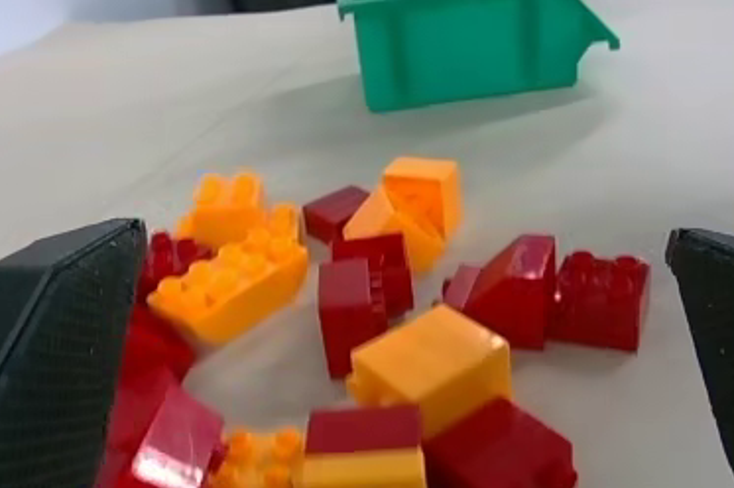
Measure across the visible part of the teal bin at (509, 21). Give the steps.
True span ≈ 14.7 cm
Opposite edges: (359, 42), (591, 11)
Apparent span = √((591 - 359)² + (42 - 11)²) = 234 px
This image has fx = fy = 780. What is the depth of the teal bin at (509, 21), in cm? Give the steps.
Depth = focal length × true span / apparent span = 780 × 14.7 / 234 = 49.0 cm
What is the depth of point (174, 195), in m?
0.438
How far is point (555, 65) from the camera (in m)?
0.507
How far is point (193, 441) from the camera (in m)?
0.209
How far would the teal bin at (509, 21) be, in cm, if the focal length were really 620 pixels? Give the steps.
Depth = focal length × true span / apparent span = 620 × 14.7 / 234 = 38.9 cm
